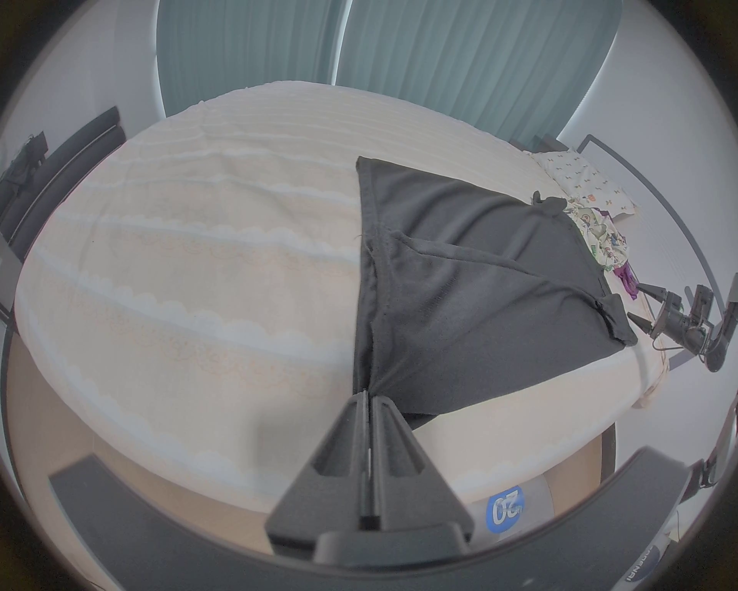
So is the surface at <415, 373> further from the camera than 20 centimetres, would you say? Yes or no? no
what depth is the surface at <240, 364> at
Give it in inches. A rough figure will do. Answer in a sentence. Relative to the camera, the surface at <240, 364> sits at a depth of 4 inches.
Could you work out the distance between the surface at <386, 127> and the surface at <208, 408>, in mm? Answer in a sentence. The 3D distance between the surface at <386, 127> and the surface at <208, 408> comes to 545 millimetres.
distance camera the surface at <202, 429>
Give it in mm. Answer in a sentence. The z-distance from the camera to the surface at <202, 429> is 72 millimetres.
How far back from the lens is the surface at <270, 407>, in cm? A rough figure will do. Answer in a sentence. The z-distance from the camera to the surface at <270, 407> is 9 centimetres.
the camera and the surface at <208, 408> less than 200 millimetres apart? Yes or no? yes
